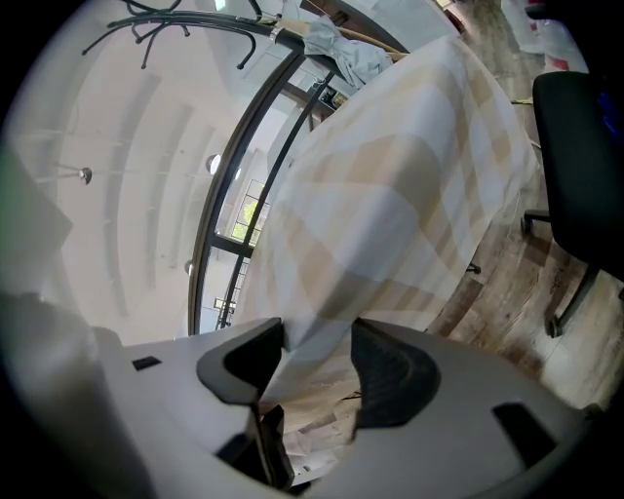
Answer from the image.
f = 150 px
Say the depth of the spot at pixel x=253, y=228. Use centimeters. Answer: 68.2 cm
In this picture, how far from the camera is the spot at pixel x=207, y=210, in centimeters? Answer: 53.2 cm
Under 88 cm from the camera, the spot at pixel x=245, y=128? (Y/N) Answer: Y
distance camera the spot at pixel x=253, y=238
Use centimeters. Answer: 69.6 cm
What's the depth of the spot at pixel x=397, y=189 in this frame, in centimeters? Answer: 5.7 cm
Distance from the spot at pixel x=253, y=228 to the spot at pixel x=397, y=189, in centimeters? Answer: 70.9 cm
